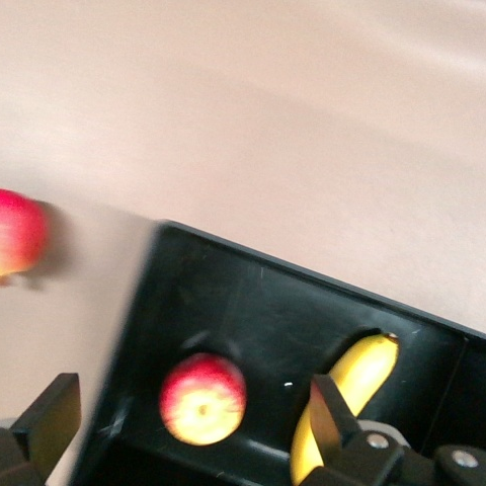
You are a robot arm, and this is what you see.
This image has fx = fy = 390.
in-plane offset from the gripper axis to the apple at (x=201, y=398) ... left: 5 mm; down: 78 mm
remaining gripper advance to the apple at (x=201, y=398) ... 156 mm
